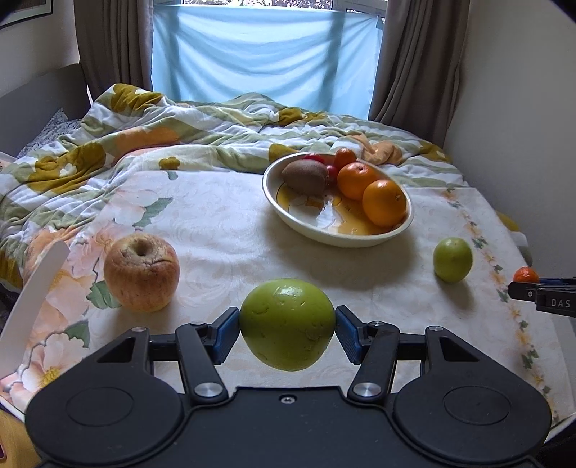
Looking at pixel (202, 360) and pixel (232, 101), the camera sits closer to pixel (202, 360).
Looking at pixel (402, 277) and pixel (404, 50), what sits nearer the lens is pixel (402, 277).
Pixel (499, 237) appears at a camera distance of 0.345 m.
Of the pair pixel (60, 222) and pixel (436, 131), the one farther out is pixel (436, 131).
